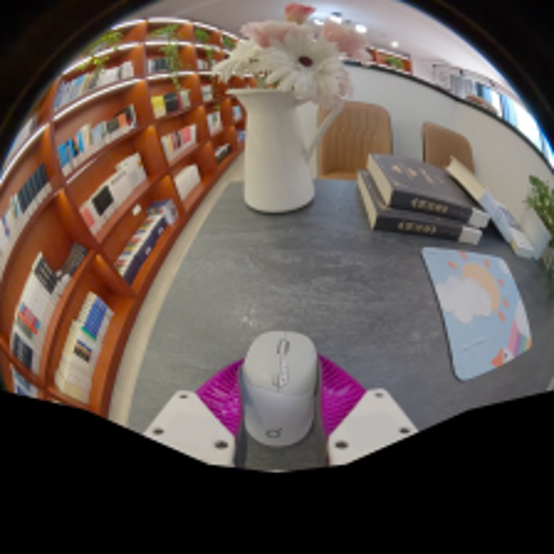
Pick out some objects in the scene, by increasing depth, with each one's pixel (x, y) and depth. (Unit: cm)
- thick dark book: [406, 184]; 27.3 cm
- thick dark book: [382, 216]; 28.1 cm
- white pitcher vase: [278, 179]; 30.9 cm
- brown chair: [362, 129]; 88.5 cm

